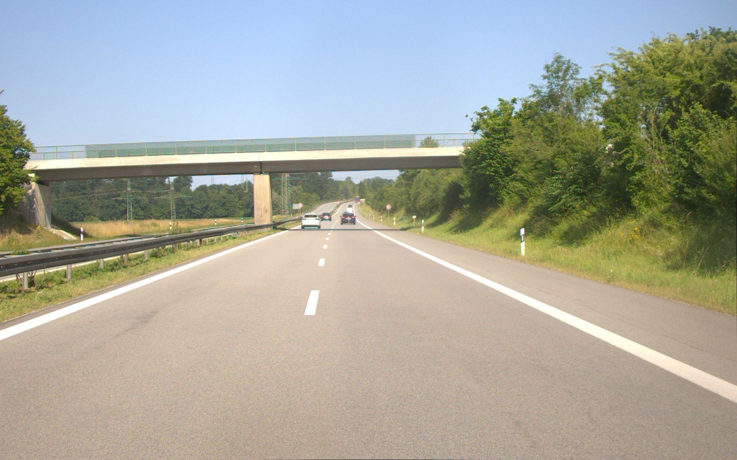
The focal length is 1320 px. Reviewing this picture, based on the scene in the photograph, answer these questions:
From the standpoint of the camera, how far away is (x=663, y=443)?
858 cm

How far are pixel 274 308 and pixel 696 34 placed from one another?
36.2m

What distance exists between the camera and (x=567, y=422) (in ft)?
30.9

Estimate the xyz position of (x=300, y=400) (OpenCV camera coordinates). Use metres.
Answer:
(-0.53, 1.40, 10.57)

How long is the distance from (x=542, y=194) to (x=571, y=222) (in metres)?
15.7

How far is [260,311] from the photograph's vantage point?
1965cm

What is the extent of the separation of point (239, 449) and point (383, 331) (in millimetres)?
7992

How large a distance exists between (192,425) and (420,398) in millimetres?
2168

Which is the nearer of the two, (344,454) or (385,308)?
(344,454)

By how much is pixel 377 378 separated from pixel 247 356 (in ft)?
7.92

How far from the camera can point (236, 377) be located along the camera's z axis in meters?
11.8

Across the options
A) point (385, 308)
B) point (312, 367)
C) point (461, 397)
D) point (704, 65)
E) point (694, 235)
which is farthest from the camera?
point (704, 65)

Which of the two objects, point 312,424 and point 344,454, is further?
point 312,424

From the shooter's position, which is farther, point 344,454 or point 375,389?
point 375,389

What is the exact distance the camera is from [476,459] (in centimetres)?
803

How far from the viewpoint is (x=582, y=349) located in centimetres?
1440

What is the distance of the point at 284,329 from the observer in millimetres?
16695

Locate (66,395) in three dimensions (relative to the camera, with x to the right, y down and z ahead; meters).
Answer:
(-2.47, 1.40, 10.85)

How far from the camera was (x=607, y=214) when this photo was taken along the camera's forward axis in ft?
176

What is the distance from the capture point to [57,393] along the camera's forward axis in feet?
35.7

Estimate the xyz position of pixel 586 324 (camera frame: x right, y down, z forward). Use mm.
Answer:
(2915, 1301, 17419)

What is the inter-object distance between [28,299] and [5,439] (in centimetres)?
1279

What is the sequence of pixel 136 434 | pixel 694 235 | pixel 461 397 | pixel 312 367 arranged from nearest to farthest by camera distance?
pixel 136 434 < pixel 461 397 < pixel 312 367 < pixel 694 235
